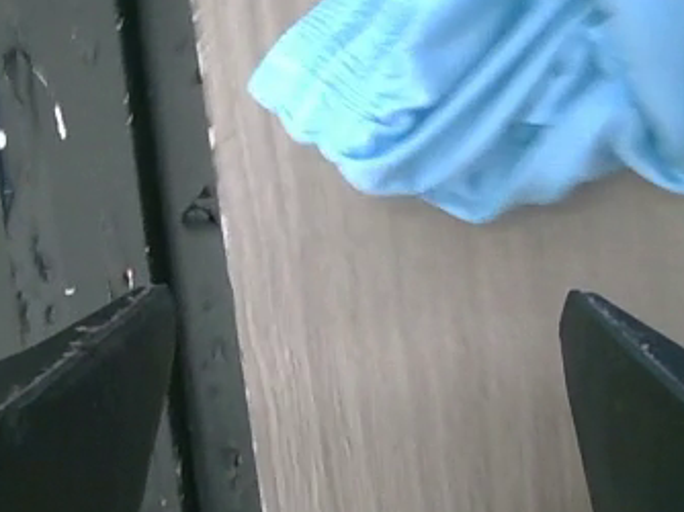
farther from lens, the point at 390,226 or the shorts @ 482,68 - The point at 390,226
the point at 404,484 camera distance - 35 centimetres
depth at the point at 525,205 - 31 centimetres
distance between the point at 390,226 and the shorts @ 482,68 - 8 centimetres
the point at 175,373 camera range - 36 centimetres
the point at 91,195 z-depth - 34 centimetres
